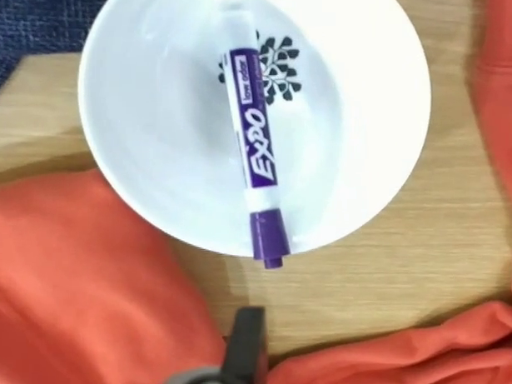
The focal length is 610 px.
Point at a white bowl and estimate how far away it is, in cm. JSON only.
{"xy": [142, 160], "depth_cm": 29.6}
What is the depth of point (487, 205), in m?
0.381
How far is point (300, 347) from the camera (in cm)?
44.9
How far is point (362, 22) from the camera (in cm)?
26.3
